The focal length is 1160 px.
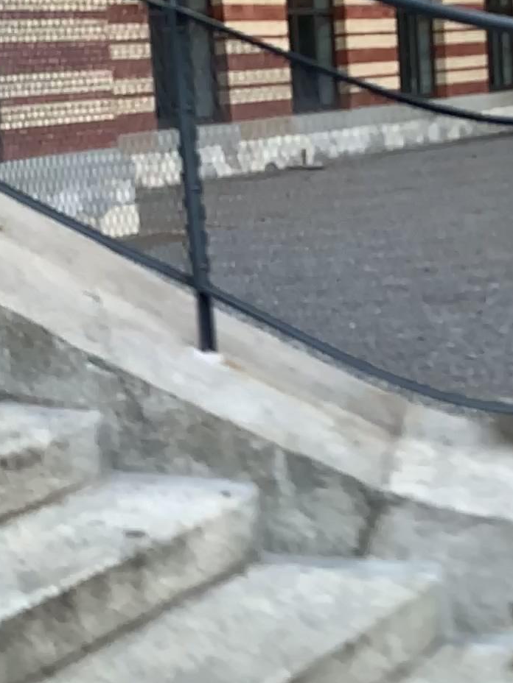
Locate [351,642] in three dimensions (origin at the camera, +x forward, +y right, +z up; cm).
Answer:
(214, 16, -52)

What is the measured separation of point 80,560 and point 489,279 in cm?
112

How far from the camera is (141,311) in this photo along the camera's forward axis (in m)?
2.80

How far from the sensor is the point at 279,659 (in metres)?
2.06

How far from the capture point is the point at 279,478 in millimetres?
2427

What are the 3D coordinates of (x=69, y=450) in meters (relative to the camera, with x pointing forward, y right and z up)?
(2.44, -0.39, -0.23)

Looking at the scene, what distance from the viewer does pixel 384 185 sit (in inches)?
102

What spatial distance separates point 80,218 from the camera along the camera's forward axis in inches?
111

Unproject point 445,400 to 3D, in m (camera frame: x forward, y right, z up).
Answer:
(2.74, 0.43, -0.13)

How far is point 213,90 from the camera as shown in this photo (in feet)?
8.53

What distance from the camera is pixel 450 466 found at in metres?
2.53

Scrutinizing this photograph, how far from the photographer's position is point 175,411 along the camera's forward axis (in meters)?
2.48

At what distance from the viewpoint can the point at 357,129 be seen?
8.40 feet

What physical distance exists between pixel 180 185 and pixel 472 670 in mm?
1181
